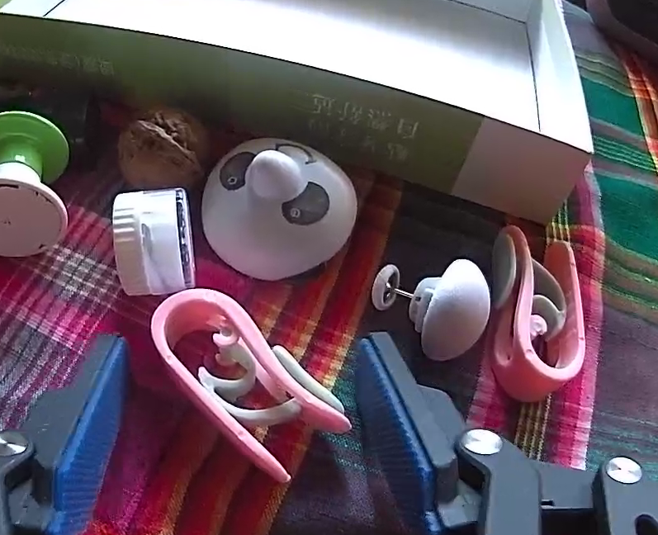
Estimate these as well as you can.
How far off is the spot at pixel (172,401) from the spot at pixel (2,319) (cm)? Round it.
About 6 cm, straight-line.
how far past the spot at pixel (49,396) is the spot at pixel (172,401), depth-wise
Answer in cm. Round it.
That's about 3 cm.
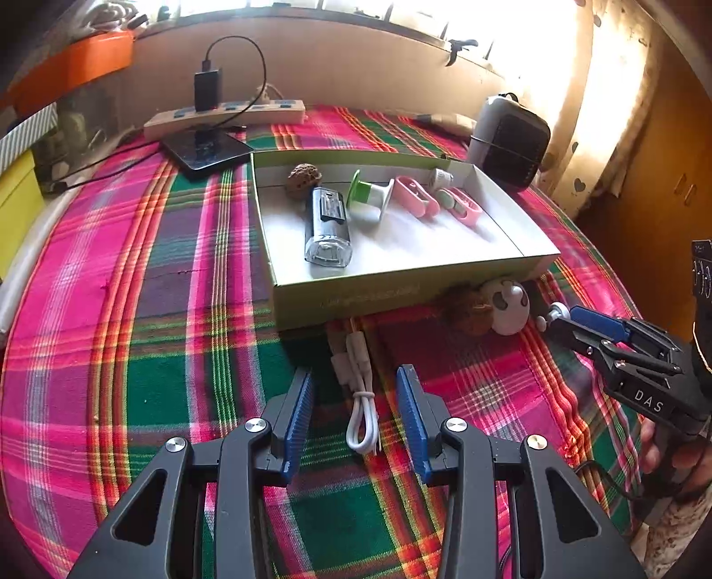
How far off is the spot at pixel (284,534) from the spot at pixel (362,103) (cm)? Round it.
About 66 cm, straight-line.
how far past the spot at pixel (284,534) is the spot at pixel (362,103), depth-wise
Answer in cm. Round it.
That's about 40 cm.
